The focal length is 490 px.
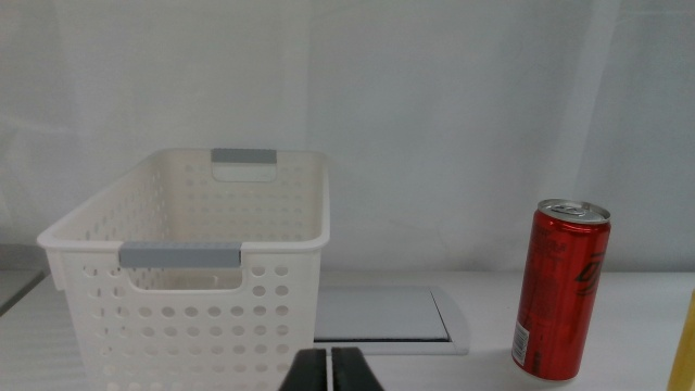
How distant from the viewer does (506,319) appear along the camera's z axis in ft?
1.646

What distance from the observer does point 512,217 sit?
1.933 feet

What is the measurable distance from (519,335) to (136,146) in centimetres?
43.0

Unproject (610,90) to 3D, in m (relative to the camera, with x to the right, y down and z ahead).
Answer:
(0.279, -0.116, 0.534)

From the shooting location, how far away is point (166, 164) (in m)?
0.522

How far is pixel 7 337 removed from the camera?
0.450 meters

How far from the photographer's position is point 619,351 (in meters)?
0.454

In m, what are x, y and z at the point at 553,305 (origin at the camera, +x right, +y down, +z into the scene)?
(0.158, 0.085, 0.388)

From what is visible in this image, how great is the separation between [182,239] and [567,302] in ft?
1.298

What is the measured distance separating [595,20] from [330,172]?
0.315 m

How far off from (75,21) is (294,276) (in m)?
0.365

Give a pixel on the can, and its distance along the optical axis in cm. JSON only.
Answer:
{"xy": [557, 288], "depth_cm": 38.2}

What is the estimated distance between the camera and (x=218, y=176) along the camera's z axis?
1.746 feet

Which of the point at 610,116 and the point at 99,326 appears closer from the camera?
the point at 99,326

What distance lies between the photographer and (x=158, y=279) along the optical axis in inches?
18.05

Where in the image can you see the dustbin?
(186,261)

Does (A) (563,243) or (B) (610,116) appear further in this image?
(B) (610,116)

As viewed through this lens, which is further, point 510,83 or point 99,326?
point 510,83

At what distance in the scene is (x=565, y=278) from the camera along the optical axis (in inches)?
14.87
